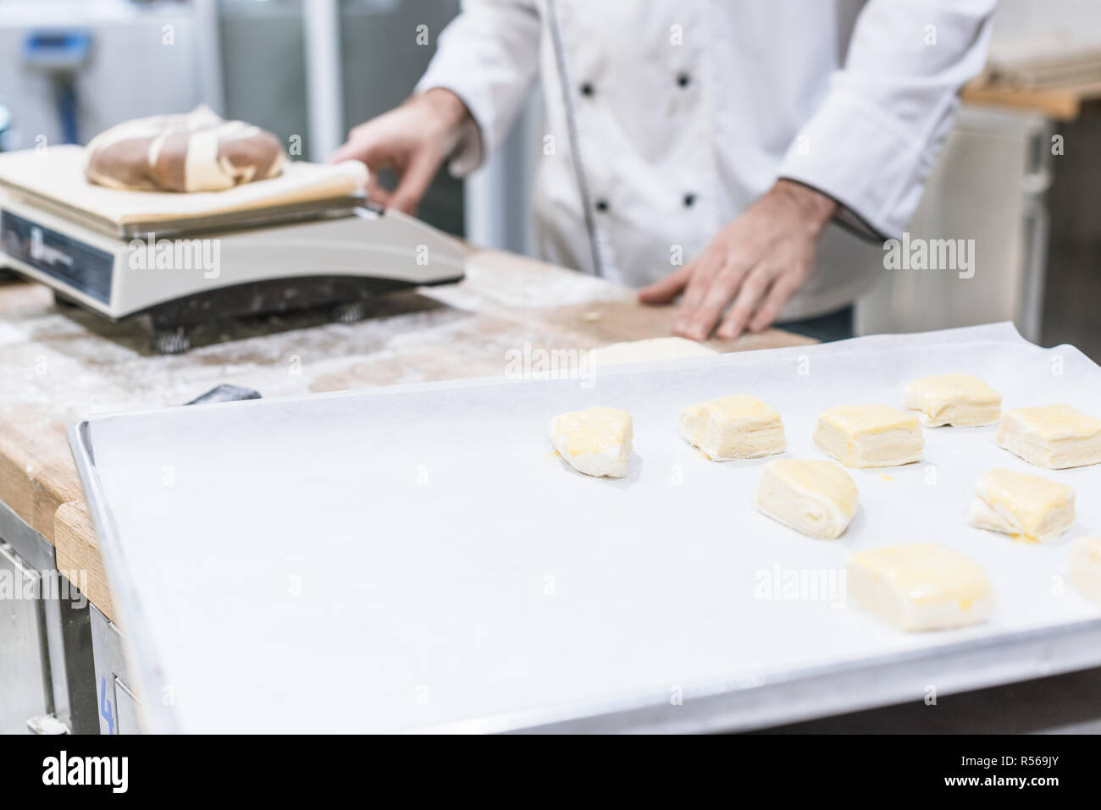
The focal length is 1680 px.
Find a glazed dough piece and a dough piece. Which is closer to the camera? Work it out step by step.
Glazed dough piece: at (920, 586), depth ~ 85.2 cm
Dough piece: at (183, 153), depth ~ 127.2 cm
Compare the depths: 85.2 < 127.2
Answer: glazed dough piece
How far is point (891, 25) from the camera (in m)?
1.394
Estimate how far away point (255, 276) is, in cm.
128.9
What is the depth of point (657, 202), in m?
1.569
